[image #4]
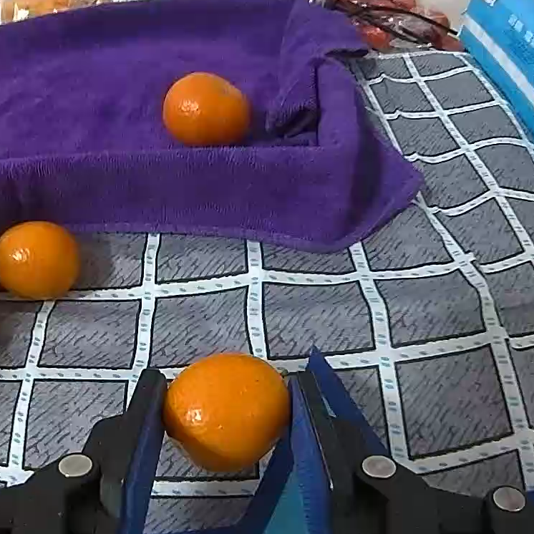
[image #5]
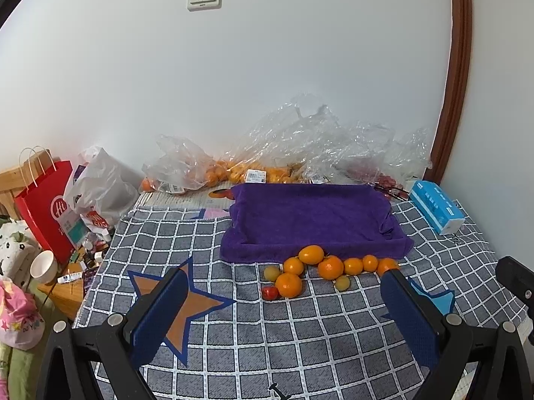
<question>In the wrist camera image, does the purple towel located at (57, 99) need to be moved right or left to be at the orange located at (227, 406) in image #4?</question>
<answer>Right.</answer>
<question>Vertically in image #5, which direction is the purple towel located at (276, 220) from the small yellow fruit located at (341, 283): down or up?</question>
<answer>Up.</answer>
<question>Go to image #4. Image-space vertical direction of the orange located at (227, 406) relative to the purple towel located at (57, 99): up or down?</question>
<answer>Down.</answer>
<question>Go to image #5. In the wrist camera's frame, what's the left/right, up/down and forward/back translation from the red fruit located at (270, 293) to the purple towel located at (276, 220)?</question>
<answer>Right: 0.5 cm, then up: 10.0 cm, then forward: 16.1 cm.</answer>
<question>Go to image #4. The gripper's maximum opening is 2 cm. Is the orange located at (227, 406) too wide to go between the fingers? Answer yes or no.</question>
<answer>Yes.</answer>
